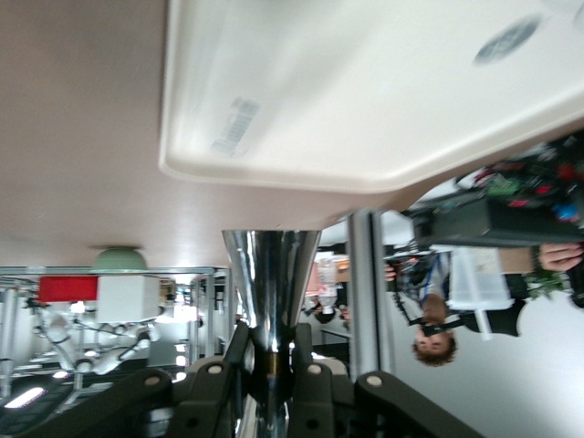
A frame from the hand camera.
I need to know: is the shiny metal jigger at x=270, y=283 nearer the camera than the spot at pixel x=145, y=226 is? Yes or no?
yes
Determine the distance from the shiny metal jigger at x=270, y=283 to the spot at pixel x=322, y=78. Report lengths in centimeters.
Roughly 11.1 cm in a straight line.
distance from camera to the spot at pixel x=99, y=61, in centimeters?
About 16.4 cm.
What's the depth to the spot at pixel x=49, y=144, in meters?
0.253 m, roughly.
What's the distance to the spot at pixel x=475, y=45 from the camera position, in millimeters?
157 mm.
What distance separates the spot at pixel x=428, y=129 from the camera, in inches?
Depth: 9.6 in.
